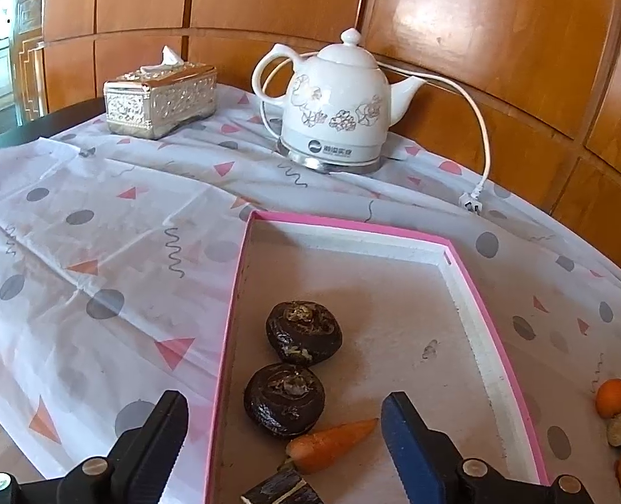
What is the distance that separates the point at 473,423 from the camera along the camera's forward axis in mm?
195

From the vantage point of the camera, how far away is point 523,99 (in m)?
0.427

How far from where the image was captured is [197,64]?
0.529m

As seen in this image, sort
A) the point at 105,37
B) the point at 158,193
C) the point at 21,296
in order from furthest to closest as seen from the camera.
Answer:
the point at 105,37 > the point at 158,193 > the point at 21,296

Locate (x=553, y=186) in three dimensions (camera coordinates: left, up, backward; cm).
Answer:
(-39.0, 11.9, -46.3)

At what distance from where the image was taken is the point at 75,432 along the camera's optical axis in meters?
0.151

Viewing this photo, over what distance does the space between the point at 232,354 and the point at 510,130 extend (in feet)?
1.682

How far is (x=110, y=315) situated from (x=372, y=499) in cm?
20.4

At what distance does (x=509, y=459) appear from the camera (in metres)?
0.171

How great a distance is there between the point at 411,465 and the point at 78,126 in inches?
27.69

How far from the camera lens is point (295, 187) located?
38.9 cm

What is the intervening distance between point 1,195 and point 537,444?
586 millimetres

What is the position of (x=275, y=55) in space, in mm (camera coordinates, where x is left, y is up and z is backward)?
(42, 272, -427)

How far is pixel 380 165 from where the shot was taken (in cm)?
51.1

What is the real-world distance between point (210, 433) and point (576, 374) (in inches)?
13.10

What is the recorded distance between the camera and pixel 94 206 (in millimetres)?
321

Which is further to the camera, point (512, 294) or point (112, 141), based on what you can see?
point (112, 141)

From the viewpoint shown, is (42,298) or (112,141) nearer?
(42,298)

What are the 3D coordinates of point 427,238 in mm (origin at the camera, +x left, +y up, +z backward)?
(-108, 15, -314)

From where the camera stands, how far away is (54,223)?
287 millimetres

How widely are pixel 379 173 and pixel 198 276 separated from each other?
0.321 m

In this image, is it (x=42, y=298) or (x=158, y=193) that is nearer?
(x=42, y=298)

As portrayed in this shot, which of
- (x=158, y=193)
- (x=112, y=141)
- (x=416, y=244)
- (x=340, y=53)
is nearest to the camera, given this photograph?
(x=416, y=244)
